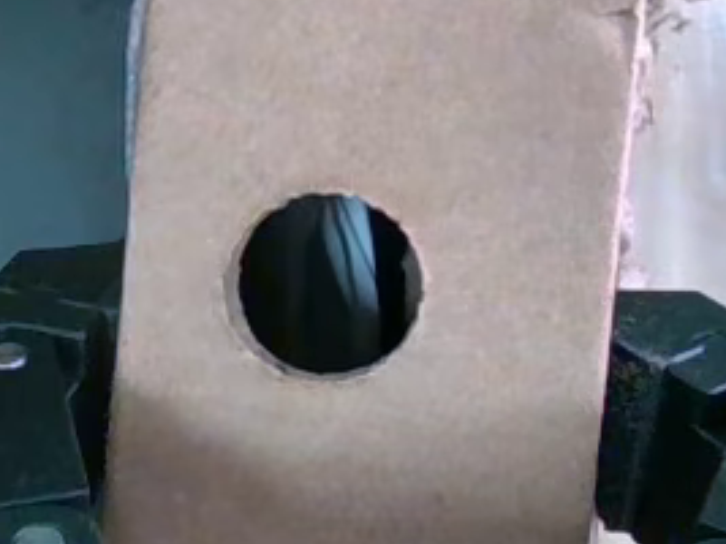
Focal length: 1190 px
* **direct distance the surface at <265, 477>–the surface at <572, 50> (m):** 0.053
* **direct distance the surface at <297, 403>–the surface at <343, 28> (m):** 0.038
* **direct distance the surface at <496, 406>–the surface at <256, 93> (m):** 0.040
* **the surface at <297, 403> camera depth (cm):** 12.2
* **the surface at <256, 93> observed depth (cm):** 11.8
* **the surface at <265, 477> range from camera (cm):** 12.3
